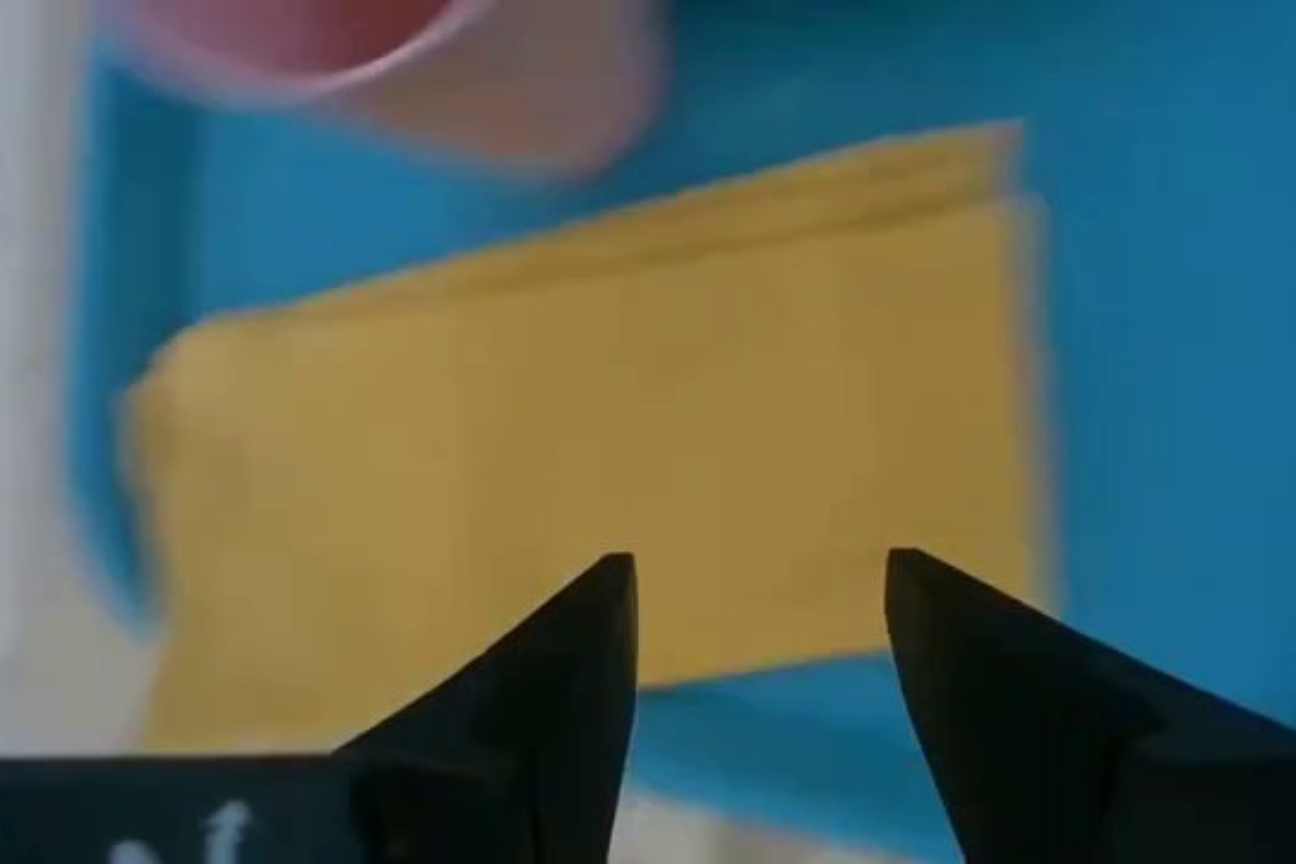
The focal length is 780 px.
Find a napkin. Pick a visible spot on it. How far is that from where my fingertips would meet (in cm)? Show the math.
Where the fingertips would meet: at (755, 575), depth ≈ 11.0 cm
Napkin: at (606, 411), depth ≈ 20.9 cm
Ahead = object depth - fingertip depth = 20.9 - 11.0 = 9.9 cm
Right of the fingertips ≈ -3.1 cm
Down from the fingertips ≈ -2.7 cm
Total distance = √(ahead² + right² + down²) = √(9.9² + (-3.1)² + (-2.7)²) = 10.7 cm
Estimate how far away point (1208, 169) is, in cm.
18.2
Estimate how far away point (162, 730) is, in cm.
24.8
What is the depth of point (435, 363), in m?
0.215
